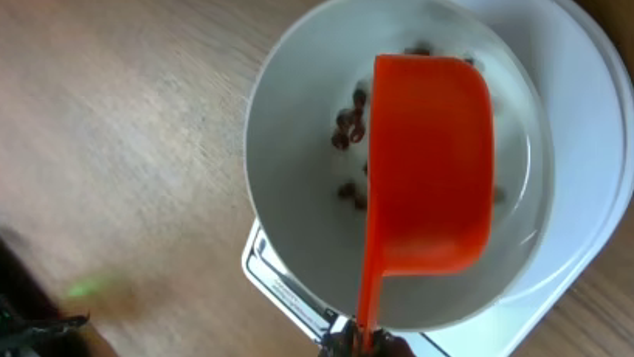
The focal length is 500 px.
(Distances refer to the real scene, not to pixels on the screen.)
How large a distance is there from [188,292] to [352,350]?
31.7 cm

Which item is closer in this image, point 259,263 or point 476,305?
point 476,305

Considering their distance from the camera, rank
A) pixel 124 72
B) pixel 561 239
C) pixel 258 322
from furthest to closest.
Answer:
pixel 124 72 > pixel 258 322 > pixel 561 239

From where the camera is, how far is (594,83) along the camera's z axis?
0.170 meters

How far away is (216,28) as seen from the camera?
321 mm

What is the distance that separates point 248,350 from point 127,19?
245 millimetres

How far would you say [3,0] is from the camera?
0.452 metres

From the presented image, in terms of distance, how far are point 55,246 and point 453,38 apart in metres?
0.420

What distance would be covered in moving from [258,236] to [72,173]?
216 mm

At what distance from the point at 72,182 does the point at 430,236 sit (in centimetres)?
39.6

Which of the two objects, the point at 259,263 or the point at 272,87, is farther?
the point at 259,263

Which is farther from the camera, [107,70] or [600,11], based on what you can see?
[107,70]

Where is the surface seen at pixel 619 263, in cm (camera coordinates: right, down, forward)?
(13.4, 3.8, 20.9)

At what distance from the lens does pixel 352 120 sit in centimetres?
22.4

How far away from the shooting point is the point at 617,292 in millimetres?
211

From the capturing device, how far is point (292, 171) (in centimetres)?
22.0

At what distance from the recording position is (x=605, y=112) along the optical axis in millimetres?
170

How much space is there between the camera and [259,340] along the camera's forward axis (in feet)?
1.139

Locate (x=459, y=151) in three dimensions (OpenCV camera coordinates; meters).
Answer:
(0.036, -0.007, 0.122)

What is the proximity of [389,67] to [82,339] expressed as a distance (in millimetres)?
448

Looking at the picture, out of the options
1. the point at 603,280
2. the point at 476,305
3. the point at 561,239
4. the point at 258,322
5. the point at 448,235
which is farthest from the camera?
the point at 258,322

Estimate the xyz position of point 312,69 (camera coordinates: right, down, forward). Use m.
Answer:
(-0.001, -0.044, 0.204)

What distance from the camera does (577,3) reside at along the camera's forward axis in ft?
0.663
